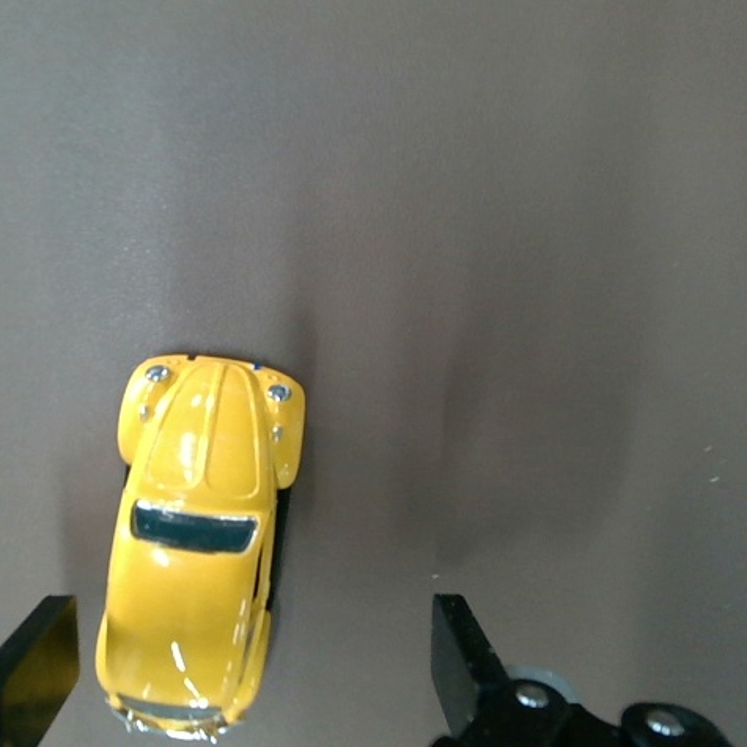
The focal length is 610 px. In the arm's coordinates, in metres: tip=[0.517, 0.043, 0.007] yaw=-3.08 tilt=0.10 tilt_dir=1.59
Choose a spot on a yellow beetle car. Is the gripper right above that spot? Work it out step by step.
Yellow beetle car: at (195, 526)
Going straight down, the gripper lands at: (256, 606)
Gap right in the image ≈ -0.012 m
Gap up in the image ≈ 0.030 m
Image right, in the arm's axes = (cos(yaw), sin(yaw)) = (cos(-3.08), sin(-3.08)) = (-0.998, -0.062)
Image up, in the arm's axes = (-sin(yaw), cos(yaw)) = (0.062, -0.998)
Move = gap right · image right + gap up · image up = -0.012 · (-0.998, -0.062) + 0.030 · (0.062, -0.998) = (0.014, -0.029) m
Target = tip + move = (0.517, 0.043) + (0.014, -0.029) = (0.531, 0.014) m
Length of the move = √(0.014² + (-0.029)²) = 0.032 m
Lined up (within 0.02 m)? 0.032 ≥ 0.02, so no
